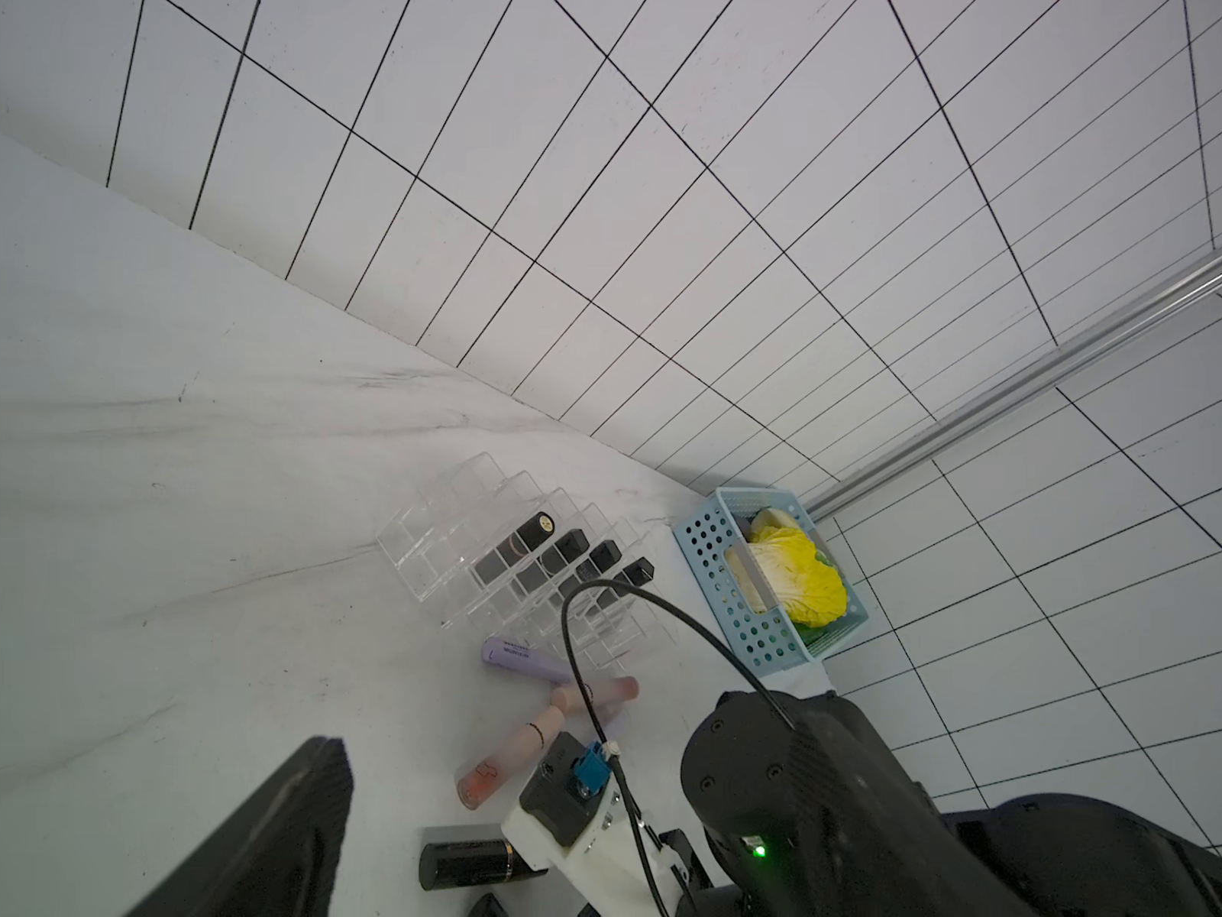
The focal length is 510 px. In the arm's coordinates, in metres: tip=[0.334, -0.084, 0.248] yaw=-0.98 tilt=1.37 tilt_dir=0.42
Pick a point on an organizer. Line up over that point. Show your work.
Organizer: pixel (491, 581)
Going straight down, the gripper lands: below the picture
Offset right in the picture ≈ 0.118 m
Offset up in the picture ≈ 0.200 m
Picture right, in the arm's axes = (cos(yaw), sin(yaw)) = (cos(-0.98), sin(-0.98)) = (0.557, -0.830)
Picture up, in the arm's axes = (-sin(yaw), cos(yaw)) = (0.830, 0.557)
Move = offset right * picture right + offset up * picture up = 0.118 * (0.557, -0.830) + 0.200 * (0.830, 0.557) = (0.232, 0.013) m
Goal = tip + move = (0.334, -0.084) + (0.232, 0.013) = (0.566, -0.071) m
Length of the move = sqrt(0.232^2 + 0.013^2) = 0.232 m
Lined up before the move (within 0.02 m)? 0.232 >= 0.02, so no
